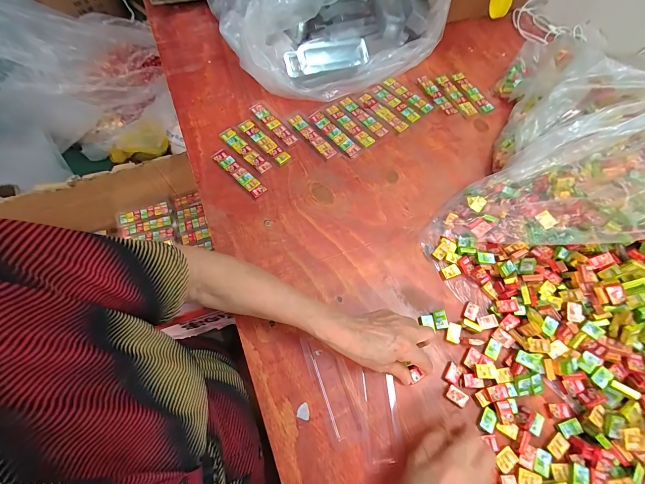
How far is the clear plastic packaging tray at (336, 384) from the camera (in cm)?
37.2
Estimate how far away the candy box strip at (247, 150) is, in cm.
51.6
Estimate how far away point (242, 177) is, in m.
0.50
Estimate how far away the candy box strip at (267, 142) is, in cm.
52.7
